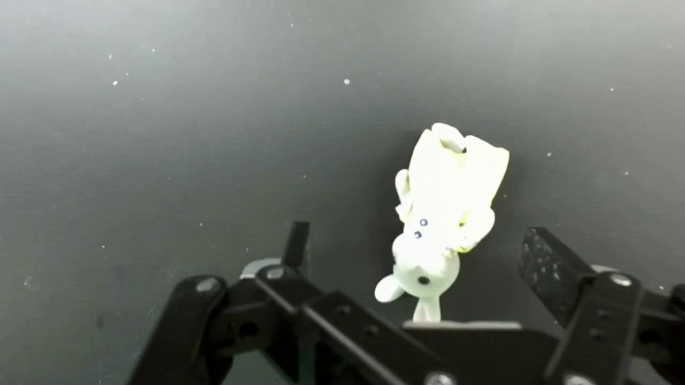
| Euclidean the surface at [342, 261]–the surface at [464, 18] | 13 centimetres. |
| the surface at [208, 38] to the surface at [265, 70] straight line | 3 centimetres. |
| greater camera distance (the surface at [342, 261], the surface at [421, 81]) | The surface at [342, 261]. |
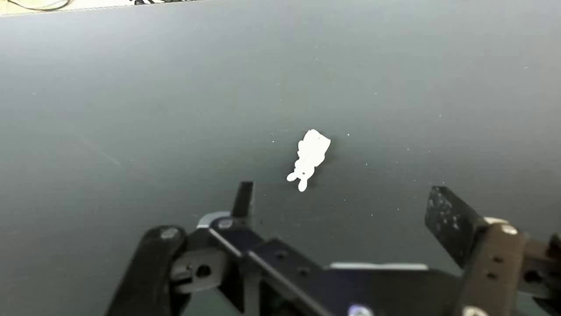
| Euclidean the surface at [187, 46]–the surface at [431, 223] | 43 centimetres. |
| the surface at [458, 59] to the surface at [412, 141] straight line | 13 centimetres. |
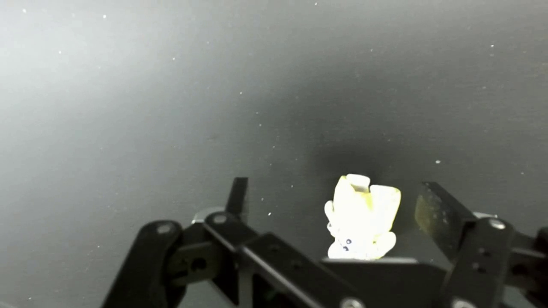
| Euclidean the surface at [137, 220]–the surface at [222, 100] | 12 centimetres. |
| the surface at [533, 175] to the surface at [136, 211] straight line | 28 centimetres. |
